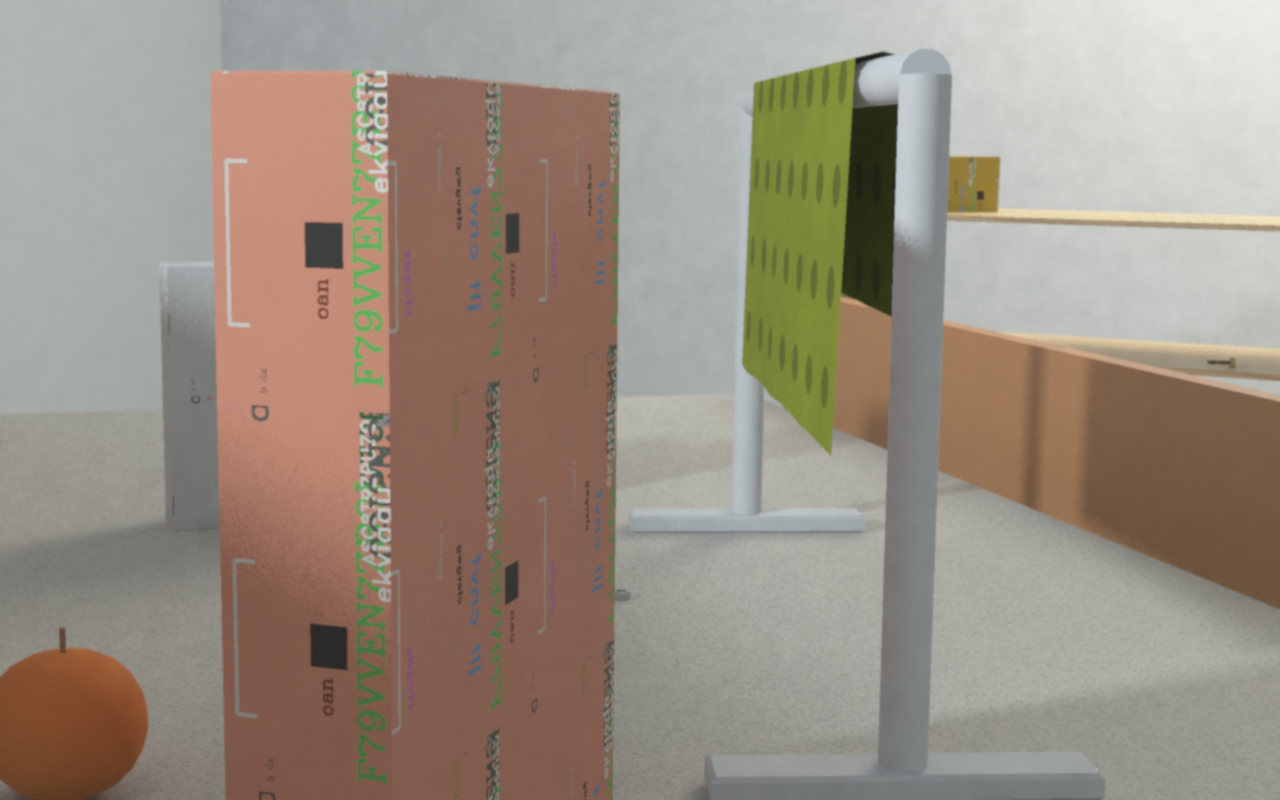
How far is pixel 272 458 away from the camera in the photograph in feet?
1.71

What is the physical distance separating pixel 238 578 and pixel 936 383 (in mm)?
304

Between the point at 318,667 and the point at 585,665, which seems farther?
the point at 585,665

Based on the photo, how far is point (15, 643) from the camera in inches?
37.25

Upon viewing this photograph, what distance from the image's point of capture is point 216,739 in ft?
2.62

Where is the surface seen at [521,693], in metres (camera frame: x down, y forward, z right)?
(0.100, 0.615, -0.040)

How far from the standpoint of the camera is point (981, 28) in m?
3.88

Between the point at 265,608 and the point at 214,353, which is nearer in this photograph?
the point at 265,608

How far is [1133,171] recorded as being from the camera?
12.353 ft

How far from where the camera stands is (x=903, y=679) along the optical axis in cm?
72.8

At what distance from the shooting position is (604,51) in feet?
14.18

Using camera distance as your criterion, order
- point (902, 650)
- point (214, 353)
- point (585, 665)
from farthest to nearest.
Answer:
point (214, 353)
point (902, 650)
point (585, 665)

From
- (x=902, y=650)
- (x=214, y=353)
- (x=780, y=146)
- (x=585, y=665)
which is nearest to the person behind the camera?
(x=585, y=665)

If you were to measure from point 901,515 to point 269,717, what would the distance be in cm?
28.7

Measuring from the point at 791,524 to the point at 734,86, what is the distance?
3049mm

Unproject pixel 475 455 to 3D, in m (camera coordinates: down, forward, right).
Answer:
(0.017, 0.566, -0.051)

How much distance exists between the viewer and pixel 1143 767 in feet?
2.55

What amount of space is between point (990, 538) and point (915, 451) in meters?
0.54

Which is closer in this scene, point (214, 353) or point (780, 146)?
point (780, 146)

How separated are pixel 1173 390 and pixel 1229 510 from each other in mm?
102

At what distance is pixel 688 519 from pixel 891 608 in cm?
50.8

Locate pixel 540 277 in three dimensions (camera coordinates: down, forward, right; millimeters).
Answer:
(-41, 610, -34)

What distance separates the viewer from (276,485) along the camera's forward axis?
0.52 m
